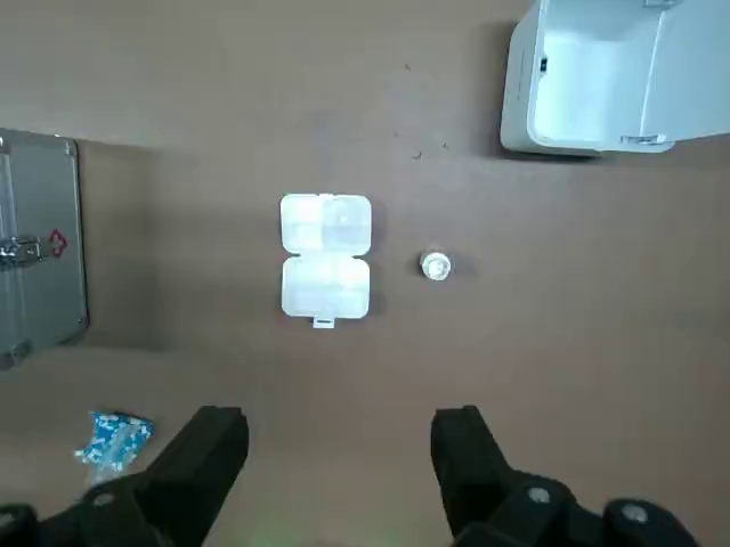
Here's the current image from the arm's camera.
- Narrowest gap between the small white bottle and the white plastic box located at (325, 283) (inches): 2.4
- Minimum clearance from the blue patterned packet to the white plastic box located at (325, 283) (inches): 10.2
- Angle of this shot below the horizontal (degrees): 79
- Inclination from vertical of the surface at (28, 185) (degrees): 2
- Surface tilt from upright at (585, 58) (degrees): 89
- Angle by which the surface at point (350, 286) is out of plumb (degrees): 82
